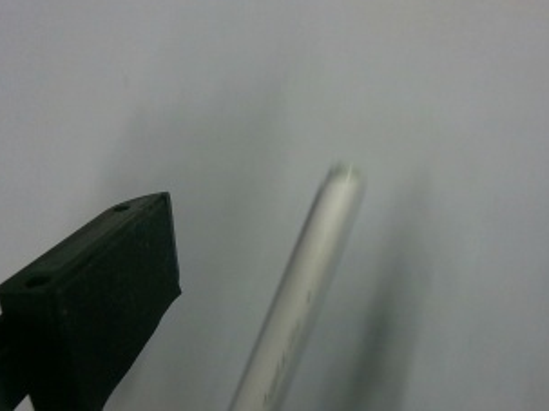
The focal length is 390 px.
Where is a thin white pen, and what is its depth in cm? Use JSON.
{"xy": [303, 290], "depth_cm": 15.5}
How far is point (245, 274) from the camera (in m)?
0.156
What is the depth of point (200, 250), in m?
0.158
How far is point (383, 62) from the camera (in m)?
0.178
